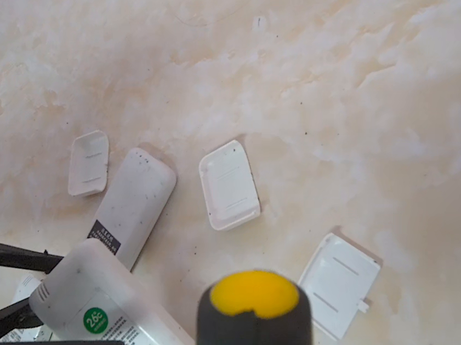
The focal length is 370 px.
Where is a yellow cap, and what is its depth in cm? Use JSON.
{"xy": [258, 292], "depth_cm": 7.8}
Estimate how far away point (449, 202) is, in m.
0.20
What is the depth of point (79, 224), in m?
0.34
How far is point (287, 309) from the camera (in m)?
0.07
